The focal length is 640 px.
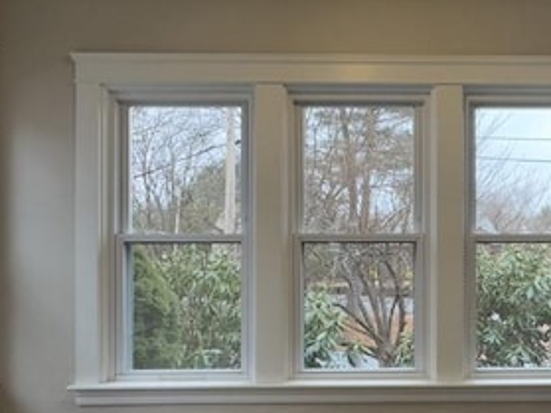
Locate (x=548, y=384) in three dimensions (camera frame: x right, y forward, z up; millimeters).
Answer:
(1268, 2753, -826)

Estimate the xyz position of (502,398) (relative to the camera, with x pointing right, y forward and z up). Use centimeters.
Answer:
(106, 279, -90)

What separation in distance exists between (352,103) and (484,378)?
1457mm

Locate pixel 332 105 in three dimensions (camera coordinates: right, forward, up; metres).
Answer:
(0.29, 3.10, 0.47)

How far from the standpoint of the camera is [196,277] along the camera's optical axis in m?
3.11

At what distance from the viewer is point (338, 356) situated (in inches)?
118

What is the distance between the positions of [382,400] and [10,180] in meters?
1.99

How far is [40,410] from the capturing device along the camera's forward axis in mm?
3053

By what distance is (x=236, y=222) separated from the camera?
3.11 meters

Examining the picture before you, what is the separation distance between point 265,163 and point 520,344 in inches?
58.7

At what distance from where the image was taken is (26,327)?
10.2 feet

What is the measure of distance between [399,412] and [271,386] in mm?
611

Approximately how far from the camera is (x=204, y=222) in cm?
313

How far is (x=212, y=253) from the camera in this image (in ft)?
10.2

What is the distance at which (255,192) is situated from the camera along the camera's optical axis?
9.85 feet

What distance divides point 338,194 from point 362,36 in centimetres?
73

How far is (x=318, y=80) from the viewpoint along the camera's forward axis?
9.85ft

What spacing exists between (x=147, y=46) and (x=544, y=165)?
1946 mm
